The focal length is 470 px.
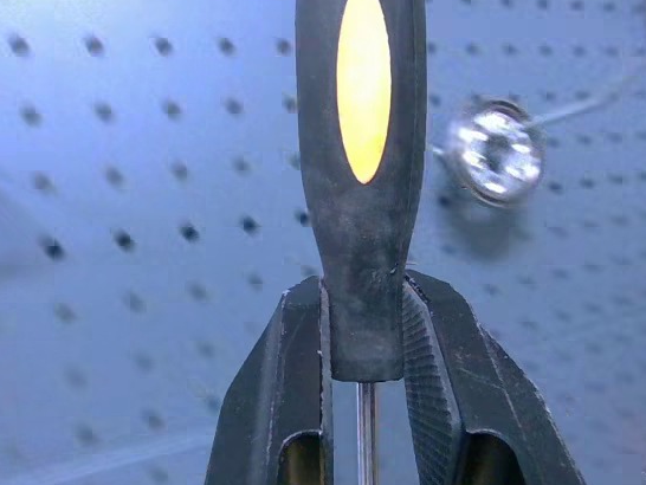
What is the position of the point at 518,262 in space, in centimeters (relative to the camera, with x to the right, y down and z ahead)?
(10.5, 1.1, 25.0)

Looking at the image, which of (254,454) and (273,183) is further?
(273,183)

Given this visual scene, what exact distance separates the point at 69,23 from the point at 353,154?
0.501 feet

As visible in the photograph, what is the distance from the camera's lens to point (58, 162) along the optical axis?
175 millimetres

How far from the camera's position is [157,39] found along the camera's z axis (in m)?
0.186

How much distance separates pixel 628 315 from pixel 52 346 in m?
0.313

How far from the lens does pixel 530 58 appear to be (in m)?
0.247

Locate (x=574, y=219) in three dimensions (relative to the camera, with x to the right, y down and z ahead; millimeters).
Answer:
(142, -13, 263)

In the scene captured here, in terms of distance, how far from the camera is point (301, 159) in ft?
0.298

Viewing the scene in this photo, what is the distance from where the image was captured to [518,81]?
24.4 centimetres

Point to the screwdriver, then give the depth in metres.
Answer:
[361, 140], 0.084 metres

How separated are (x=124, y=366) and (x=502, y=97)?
21.9 cm

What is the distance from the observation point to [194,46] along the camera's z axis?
191mm

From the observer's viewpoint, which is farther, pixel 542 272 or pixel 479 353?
pixel 542 272

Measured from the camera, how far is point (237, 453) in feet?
0.195

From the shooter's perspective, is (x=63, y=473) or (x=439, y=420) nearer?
(x=439, y=420)

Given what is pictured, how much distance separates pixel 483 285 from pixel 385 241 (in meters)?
0.172

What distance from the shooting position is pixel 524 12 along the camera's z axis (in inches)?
9.58
